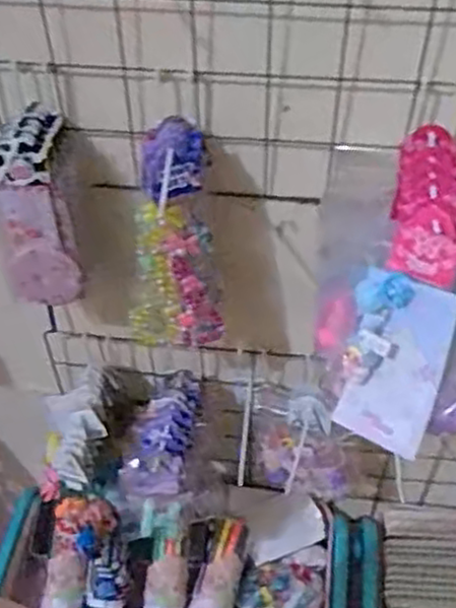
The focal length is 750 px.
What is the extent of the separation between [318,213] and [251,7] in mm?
188

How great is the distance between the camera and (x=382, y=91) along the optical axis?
0.59 metres

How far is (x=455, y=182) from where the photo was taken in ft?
1.84

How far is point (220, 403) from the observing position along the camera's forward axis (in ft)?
2.82

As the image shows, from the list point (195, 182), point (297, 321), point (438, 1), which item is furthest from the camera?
point (297, 321)

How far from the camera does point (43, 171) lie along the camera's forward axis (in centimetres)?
60.6

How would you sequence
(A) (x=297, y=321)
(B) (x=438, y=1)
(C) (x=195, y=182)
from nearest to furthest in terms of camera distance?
(B) (x=438, y=1) → (C) (x=195, y=182) → (A) (x=297, y=321)

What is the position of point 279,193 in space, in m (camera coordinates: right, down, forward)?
(0.045, -0.095, 0.664)

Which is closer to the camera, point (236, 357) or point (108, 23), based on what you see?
point (108, 23)

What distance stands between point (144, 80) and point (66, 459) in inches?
14.21

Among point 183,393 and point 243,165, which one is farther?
point 183,393

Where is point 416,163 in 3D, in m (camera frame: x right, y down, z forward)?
(0.139, -0.102, 0.565)

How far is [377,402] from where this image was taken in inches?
22.02

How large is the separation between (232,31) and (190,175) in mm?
107

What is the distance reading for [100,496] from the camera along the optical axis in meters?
0.80

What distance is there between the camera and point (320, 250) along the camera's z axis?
27.39 inches

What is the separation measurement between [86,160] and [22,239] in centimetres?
8.9

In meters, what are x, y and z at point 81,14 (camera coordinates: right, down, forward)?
(-0.108, -0.212, 0.571)

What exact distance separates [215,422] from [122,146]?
369 millimetres

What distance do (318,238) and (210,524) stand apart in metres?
0.40

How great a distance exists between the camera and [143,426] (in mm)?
768

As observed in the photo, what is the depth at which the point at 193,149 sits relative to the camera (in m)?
0.59

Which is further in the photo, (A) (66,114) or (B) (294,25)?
(A) (66,114)
